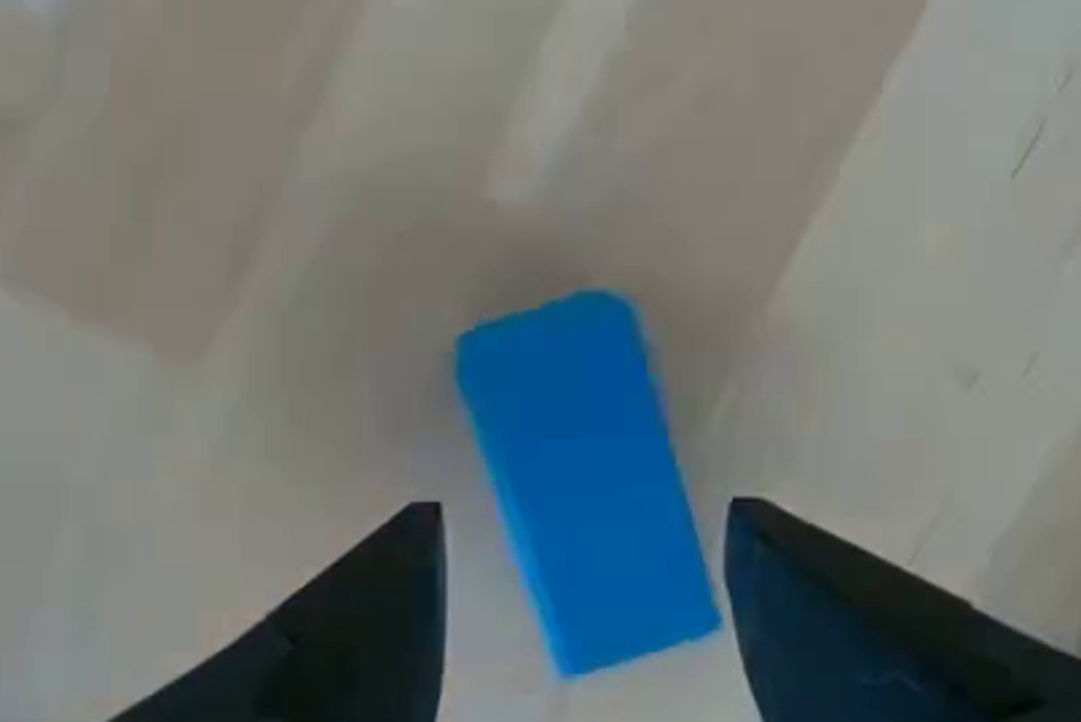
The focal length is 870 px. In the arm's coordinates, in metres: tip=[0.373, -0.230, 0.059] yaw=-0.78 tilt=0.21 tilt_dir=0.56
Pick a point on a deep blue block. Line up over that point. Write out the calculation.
Deep blue block: pixel (583, 471)
Spot straight below the gripper: (547, 480)
Gap right in the image ~ 0.007 m
Gap up in the image ~ 0.001 m
Image right, in the arm's axes = (cos(yaw), sin(yaw)) = (cos(-0.78), sin(-0.78)) = (0.711, -0.703)
Image up, in the arm's axes = (-sin(yaw), cos(yaw)) = (0.703, 0.711)
Move = gap right * image right + gap up * image up = 0.007 * (0.711, -0.703) + 0.001 * (0.703, 0.711) = (0.006, -0.004) m
Target = tip + move = (0.373, -0.230) + (0.006, -0.004) = (0.379, -0.234) m
Length of the move = sqrt(0.006**2 + (-0.004)**2) = 0.007 m
Lined up already (within 0.02 m)? 0.007 < 0.02, so yes
